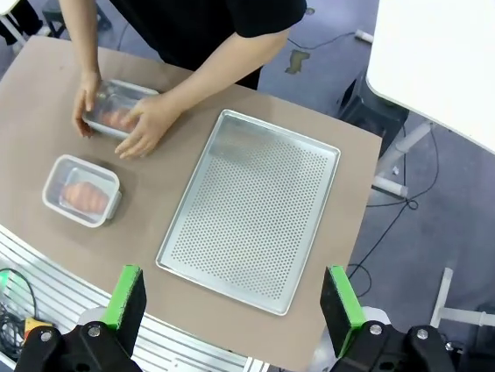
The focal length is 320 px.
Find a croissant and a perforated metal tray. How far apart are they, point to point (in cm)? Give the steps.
Croissant: pixel (86, 197), depth ≈ 72.7 cm
Perforated metal tray: pixel (240, 235), depth ≈ 69.3 cm
Difference in the image plane ≈ 38.7 cm
Depth difference = 72.7 − 69.3 = 3.4 cm
Distance = √(difference in the image plane² + depth difference²) = √(38.7² + 3.4²) = 38.8 cm
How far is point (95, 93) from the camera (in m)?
0.710
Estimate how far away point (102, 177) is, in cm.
73.9
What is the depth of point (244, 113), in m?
0.771
